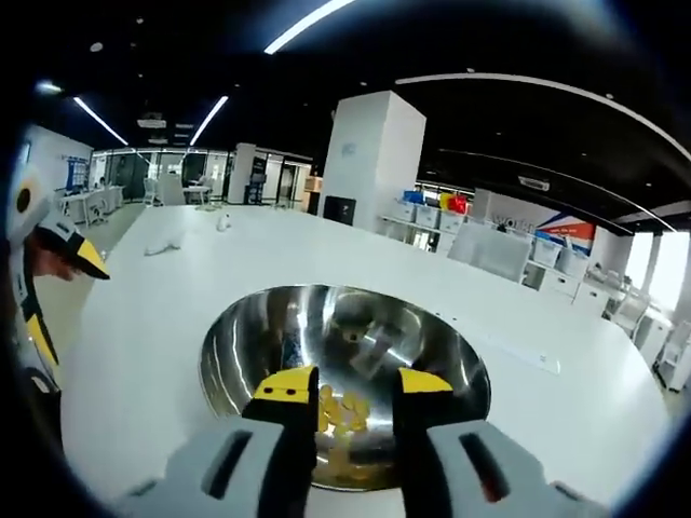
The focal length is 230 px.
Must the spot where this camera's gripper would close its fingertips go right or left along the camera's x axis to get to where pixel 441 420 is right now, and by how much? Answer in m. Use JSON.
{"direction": "right", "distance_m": 0.017}

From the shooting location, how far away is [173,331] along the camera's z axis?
0.212 m

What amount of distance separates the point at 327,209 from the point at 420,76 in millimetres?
2242

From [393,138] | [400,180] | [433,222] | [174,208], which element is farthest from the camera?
[400,180]

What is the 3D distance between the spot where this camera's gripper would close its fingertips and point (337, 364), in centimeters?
7.3

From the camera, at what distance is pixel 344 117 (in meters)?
3.009

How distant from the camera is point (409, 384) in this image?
8.5 centimetres

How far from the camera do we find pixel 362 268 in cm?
62.1

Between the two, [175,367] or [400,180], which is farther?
[400,180]

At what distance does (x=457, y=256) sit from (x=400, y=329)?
3.702 feet

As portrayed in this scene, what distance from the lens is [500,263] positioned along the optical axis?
1.039 metres

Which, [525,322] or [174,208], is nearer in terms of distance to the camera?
[525,322]

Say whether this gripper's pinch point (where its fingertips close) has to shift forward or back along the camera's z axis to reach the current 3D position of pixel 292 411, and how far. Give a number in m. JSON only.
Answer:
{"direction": "back", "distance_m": 0.061}

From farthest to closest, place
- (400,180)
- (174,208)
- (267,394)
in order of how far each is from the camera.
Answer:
(400,180) → (174,208) → (267,394)

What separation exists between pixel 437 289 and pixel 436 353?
1.339ft

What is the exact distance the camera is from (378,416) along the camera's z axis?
14.3 centimetres

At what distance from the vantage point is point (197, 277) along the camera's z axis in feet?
1.191

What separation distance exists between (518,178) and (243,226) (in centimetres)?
648.2

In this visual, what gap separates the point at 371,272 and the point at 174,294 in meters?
0.463

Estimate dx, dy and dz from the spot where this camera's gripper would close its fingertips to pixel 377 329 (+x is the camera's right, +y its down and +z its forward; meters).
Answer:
(0.009, 0.010, 0.078)

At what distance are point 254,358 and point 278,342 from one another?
0.029m

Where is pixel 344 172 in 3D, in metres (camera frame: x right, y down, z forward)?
(-0.160, -1.247, 3.082)

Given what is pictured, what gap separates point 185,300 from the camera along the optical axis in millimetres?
284

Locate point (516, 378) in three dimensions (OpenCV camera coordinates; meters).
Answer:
(0.232, 0.172, 0.235)

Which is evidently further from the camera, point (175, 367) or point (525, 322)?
point (525, 322)

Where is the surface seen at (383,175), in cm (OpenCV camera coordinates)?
(36.8, -112.1, 287.7)

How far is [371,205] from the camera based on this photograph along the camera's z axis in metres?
2.862
